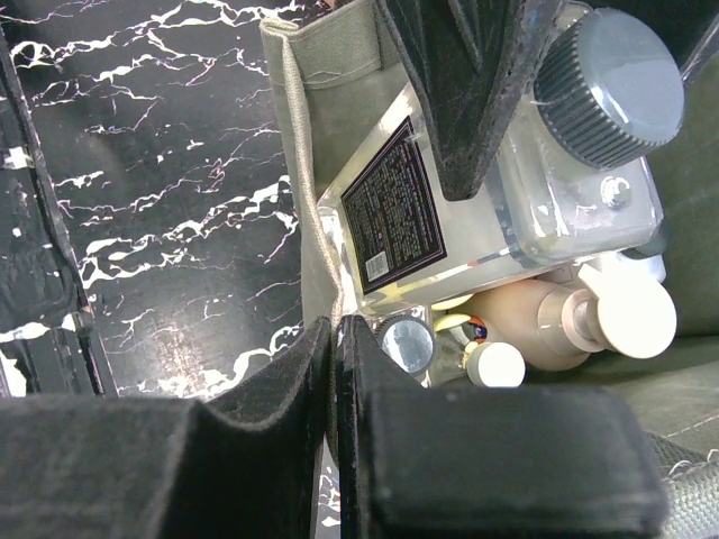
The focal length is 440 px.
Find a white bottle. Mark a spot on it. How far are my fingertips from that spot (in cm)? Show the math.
Where the fingertips would meet: at (336, 323), depth ~ 14.9 cm
White bottle: at (622, 313), depth ~ 24.5 cm
Forward = object depth - fingertip depth = 24.5 - 14.9 = 9.6 cm
Right of the fingertips ~ 15.5 cm
Down from the fingertips ~ 0.6 cm
Straight-line distance = sqrt(forward**2 + right**2 + down**2) = sqrt(9.6**2 + 15.5**2 + 0.6**2) = 18.2 cm
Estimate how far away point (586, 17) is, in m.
0.101
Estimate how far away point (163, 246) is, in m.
0.407
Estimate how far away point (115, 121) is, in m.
0.417
